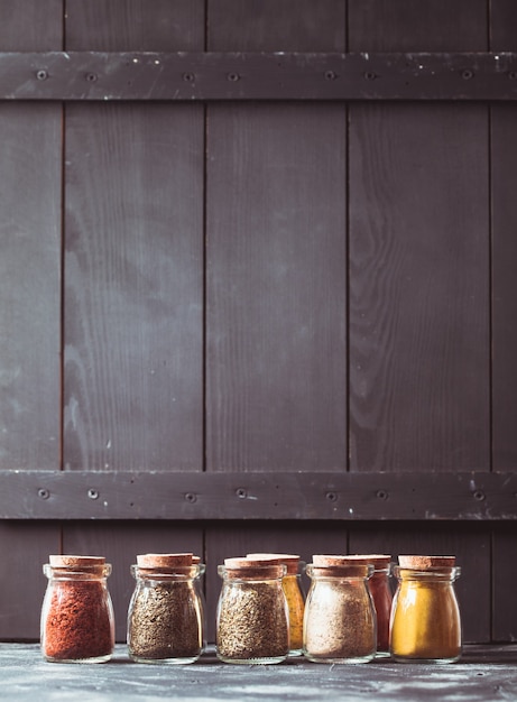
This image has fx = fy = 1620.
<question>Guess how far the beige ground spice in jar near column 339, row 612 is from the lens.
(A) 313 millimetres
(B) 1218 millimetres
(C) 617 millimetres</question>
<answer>B</answer>
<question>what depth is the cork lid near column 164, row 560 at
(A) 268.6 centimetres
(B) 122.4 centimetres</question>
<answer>B</answer>
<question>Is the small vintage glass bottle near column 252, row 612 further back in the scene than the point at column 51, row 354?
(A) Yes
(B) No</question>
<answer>B</answer>
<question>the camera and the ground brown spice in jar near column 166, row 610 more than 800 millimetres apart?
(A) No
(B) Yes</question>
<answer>B</answer>
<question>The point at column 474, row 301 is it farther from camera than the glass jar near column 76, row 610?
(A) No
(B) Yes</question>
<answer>B</answer>
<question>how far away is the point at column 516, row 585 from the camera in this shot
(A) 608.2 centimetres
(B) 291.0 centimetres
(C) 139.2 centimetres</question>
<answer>C</answer>
